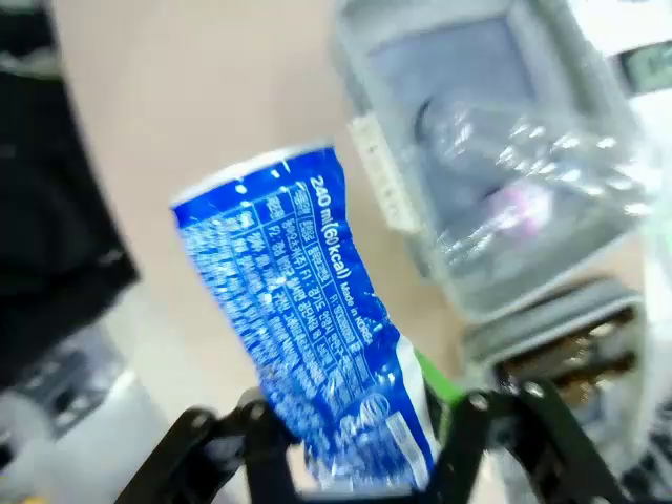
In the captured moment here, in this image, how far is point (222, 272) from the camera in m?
0.089

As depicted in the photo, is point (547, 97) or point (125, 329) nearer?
point (547, 97)

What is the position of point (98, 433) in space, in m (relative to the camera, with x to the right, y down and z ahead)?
(-1.390, 1.020, 1.745)

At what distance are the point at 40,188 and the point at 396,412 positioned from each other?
1.603 ft

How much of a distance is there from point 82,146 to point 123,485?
7.909 feet

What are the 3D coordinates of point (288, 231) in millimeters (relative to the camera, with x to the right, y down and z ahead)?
(-12, -6, 90)

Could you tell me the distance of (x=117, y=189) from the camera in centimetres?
40.6

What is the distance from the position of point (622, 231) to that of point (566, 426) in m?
0.296

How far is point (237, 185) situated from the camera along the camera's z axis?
3.32 inches

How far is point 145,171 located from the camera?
398 mm

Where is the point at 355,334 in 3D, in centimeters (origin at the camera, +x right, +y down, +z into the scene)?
(0.5, 2.0, 10.0)

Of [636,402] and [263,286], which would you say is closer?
[263,286]

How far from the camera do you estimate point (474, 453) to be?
0.082 meters

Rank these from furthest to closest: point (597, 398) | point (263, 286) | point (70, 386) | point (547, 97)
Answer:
point (70, 386), point (597, 398), point (547, 97), point (263, 286)

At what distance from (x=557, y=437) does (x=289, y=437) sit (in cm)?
7.3

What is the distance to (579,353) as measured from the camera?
36.6 cm

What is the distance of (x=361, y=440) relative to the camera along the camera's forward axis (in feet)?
0.334

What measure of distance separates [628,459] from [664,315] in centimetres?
28.8

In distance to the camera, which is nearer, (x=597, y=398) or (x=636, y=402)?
(x=636, y=402)

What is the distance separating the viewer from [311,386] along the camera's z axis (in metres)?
0.098

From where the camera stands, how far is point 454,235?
38.0 cm

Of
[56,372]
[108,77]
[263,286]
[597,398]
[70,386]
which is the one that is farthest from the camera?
[70,386]

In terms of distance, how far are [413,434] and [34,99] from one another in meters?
0.558
